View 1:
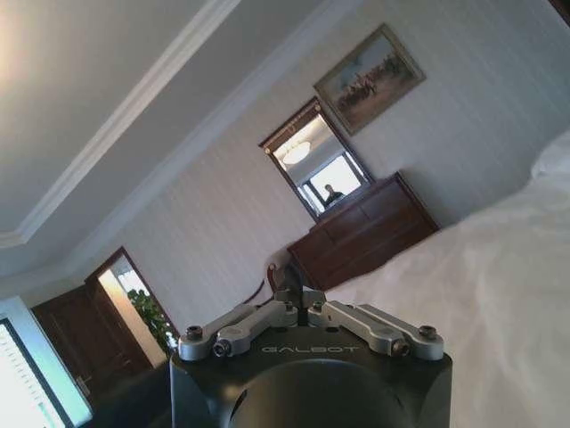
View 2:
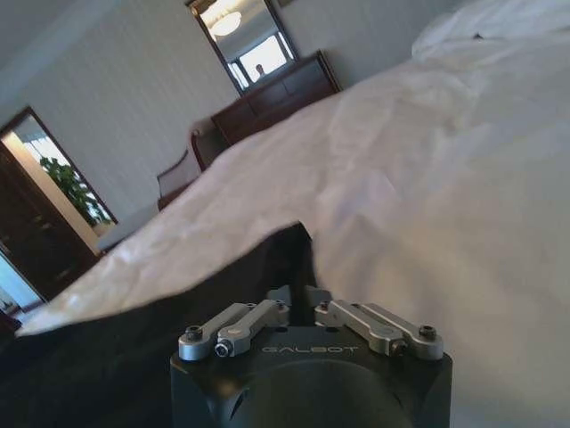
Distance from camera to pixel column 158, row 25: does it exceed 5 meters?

No

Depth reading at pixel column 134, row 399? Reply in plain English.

Its depth is about 0.27 meters.

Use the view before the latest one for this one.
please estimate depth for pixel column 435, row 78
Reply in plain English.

Estimated at 2.95 meters.

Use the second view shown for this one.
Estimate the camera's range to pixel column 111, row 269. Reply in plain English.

Roughly 0.75 meters from the viewpoint.

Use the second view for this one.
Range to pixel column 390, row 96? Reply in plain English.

It's 0.76 meters away.

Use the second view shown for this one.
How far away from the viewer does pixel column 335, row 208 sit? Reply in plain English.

The camera is 0.39 meters from pixel column 335, row 208.

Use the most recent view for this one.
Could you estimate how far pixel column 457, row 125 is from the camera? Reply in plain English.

It's 0.38 meters away.

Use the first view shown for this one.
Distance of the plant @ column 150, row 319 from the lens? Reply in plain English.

The depth is 5.15 meters.

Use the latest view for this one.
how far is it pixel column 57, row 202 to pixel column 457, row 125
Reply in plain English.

~5.56 meters

